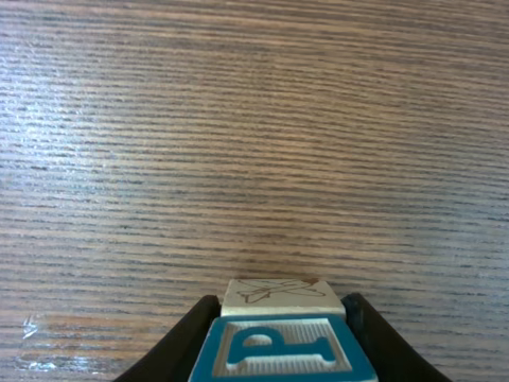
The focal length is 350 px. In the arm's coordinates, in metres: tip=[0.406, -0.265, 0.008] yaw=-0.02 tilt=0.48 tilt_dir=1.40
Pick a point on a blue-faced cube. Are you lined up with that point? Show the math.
Blue-faced cube: pixel (261, 348)
Where the gripper would land: (281, 313)
Offset right in the picture ≈ -0.006 m
Offset up in the picture ≈ 0.004 m
Picture right, in the arm's axes = (cos(yaw), sin(yaw)) = (cos(-0.02), sin(-0.02)) = (1.000, -0.020)
Picture up, in the arm's axes = (-sin(yaw), cos(yaw)) = (0.020, 1.000)
Move = offset right × picture right + offset up × picture up = -0.006 × (1.000, -0.020) + 0.004 × (0.020, 1.000) = (-0.006, 0.004) m
New position = tip + move = (0.406, -0.265) + (-0.006, 0.004) = (0.400, -0.261) m
Distance to move = √((-0.006)² + 0.004²) = 0.007 m
Lined up (within 0.02 m)? 0.007 < 0.02, so yes
